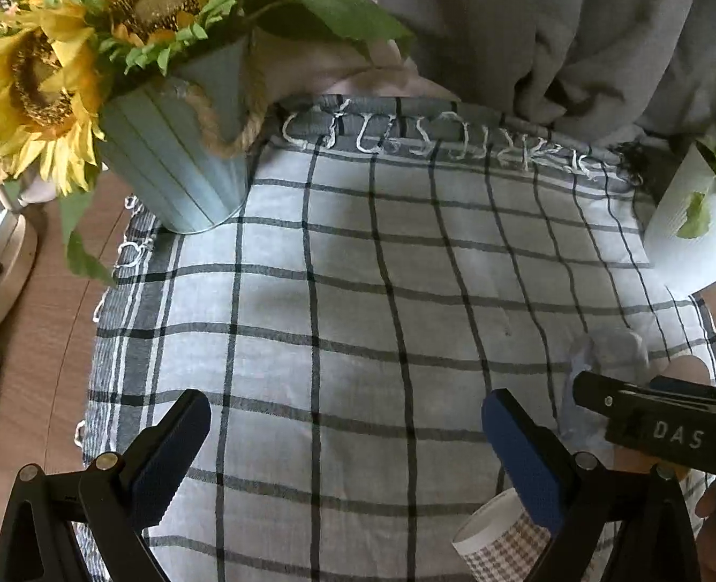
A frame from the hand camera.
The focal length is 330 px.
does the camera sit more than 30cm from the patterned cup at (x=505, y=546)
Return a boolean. False
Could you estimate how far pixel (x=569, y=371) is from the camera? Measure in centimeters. Around 21.9cm
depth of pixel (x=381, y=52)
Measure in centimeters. Around 29.4cm
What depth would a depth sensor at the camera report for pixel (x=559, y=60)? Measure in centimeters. Around 23.4cm
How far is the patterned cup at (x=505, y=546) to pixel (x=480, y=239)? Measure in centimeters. Around 24.2cm
